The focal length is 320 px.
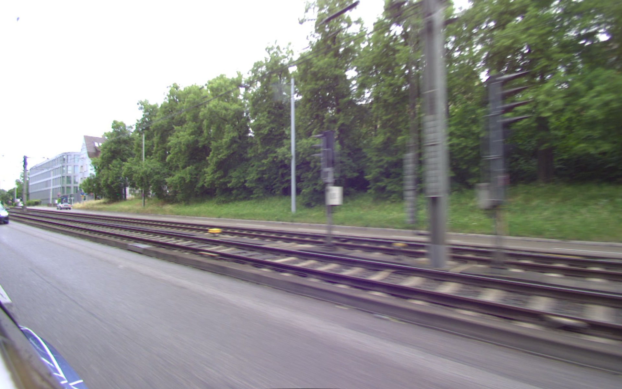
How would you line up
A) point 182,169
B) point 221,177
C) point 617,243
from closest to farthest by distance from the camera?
point 617,243 → point 221,177 → point 182,169

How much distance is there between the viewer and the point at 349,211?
2346 centimetres

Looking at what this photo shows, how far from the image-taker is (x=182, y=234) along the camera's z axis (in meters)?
14.1

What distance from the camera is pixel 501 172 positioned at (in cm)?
611

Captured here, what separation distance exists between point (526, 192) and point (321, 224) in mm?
12236

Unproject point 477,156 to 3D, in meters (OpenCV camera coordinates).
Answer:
(10.28, -2.18, 19.41)

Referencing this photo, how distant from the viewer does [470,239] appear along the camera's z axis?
14.0m

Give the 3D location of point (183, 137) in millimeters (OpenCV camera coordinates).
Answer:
(-14515, -6371, 38221)

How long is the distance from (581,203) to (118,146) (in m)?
64.5

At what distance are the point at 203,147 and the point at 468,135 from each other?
31.8 metres

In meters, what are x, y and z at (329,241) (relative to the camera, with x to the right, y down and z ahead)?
(0.74, 1.49, 10.29)

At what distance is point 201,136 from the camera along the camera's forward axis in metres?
43.2

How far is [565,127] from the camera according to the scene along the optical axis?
25.2m

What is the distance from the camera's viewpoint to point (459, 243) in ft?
38.6

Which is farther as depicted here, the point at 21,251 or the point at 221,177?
the point at 221,177

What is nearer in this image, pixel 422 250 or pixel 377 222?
pixel 422 250

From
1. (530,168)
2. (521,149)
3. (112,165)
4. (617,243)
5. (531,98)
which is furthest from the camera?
(112,165)

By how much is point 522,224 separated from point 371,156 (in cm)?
1070

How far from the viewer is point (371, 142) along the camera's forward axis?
23.9 meters

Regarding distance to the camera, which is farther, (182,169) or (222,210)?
(182,169)

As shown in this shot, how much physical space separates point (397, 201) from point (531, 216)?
7.97m

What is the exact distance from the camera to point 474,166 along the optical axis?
21197mm

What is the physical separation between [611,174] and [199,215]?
34.1 metres
